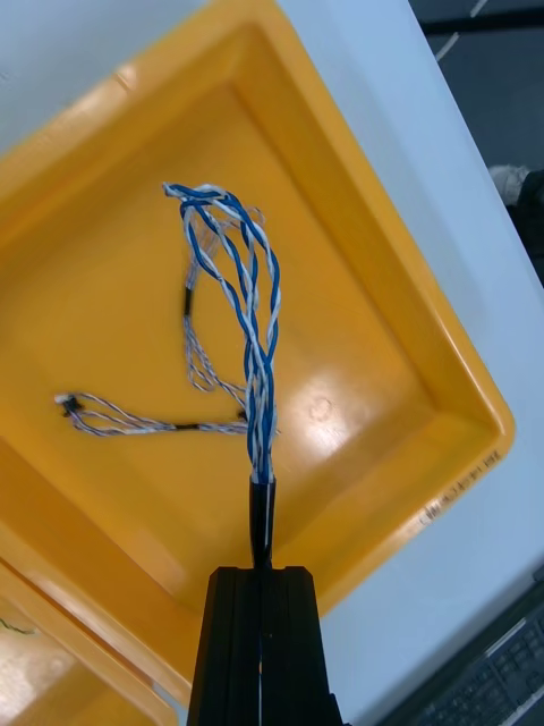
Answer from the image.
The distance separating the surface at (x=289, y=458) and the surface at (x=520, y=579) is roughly 305 mm.
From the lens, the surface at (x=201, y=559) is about 352 mm away.
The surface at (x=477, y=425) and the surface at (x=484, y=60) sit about 1046 mm from each other.
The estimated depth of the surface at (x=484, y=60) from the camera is 1005 mm.
